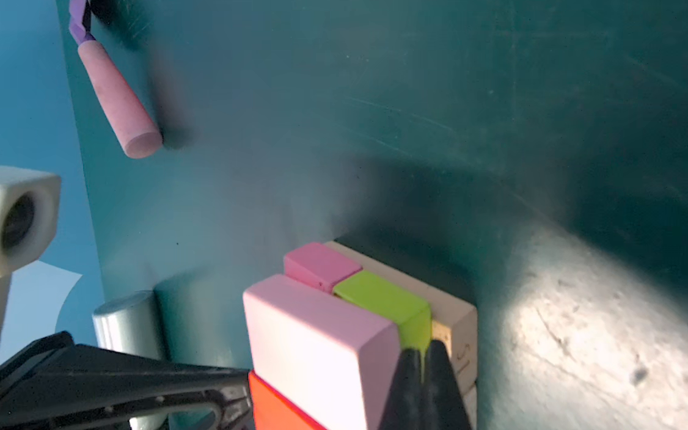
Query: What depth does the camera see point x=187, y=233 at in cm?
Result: 33.8 centimetres
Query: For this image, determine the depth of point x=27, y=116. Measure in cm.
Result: 58.2 centimetres
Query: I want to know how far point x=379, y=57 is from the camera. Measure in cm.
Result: 13.6 centimetres
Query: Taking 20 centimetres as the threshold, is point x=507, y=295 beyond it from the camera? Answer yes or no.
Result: No
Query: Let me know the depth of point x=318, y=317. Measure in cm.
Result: 12.8 centimetres
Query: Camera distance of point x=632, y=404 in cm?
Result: 10.2 centimetres
